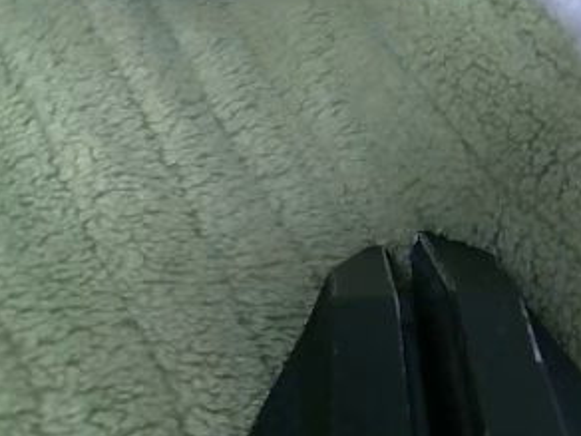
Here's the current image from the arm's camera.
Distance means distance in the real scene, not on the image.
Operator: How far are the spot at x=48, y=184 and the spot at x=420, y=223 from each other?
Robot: around 4.4cm
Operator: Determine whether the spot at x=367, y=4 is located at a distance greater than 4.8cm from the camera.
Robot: yes
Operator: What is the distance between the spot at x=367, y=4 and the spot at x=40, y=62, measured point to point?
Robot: around 4.4cm
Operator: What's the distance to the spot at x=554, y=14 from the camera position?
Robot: around 9.7cm
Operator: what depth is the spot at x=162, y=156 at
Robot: around 9.8cm
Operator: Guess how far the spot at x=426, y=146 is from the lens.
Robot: around 9.6cm
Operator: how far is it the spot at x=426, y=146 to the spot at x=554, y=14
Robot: around 2.3cm
